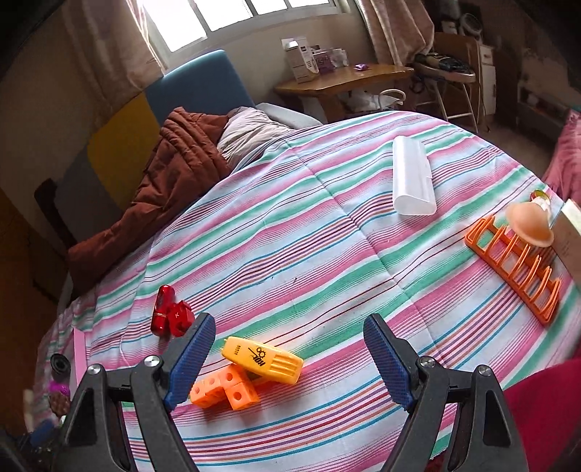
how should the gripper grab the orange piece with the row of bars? grip it gently by one of its solid long edges so the thin bars don't get bent.
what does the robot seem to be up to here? it looks like it's getting ready to pick up one of the small items scattered on the striped cloth.
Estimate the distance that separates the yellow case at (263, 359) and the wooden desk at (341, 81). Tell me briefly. Around 887 millimetres, point to point.
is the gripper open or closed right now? it's open, with a wide gap between the two fingers.
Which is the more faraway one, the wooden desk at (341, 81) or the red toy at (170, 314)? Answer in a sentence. The wooden desk, it's more distant.
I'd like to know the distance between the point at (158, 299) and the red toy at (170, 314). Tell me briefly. Roughly 33 millimetres.
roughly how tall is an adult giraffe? an adult giraffe is usually about 4.5 to 5.5 metres tall.
